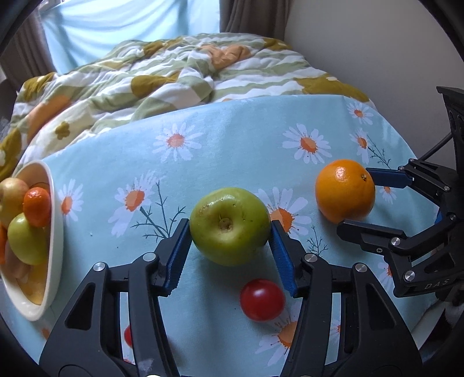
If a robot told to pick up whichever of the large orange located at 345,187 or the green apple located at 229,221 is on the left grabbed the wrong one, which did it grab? the large orange
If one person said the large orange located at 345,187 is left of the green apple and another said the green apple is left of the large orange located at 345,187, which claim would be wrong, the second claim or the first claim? the first claim
